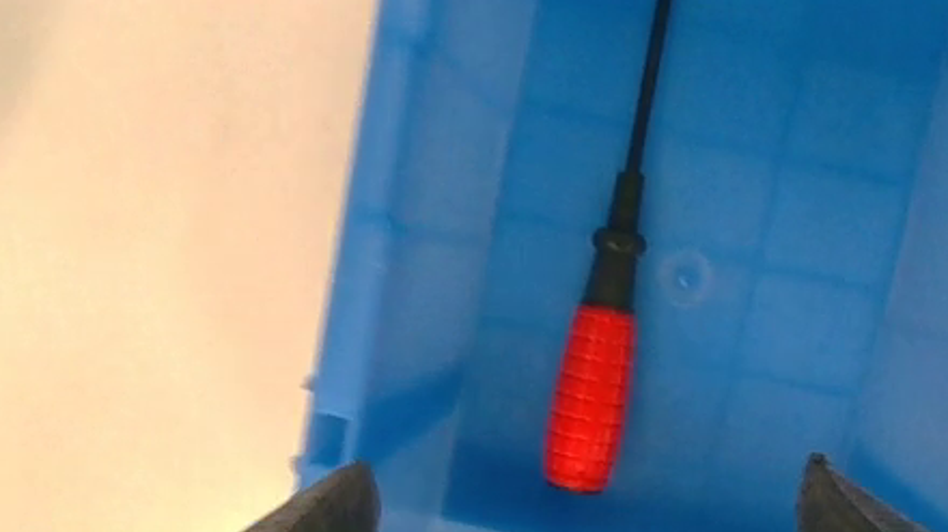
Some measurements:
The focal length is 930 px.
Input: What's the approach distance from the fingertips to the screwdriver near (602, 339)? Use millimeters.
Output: 105 millimeters
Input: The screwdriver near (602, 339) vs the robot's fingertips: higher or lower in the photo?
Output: higher
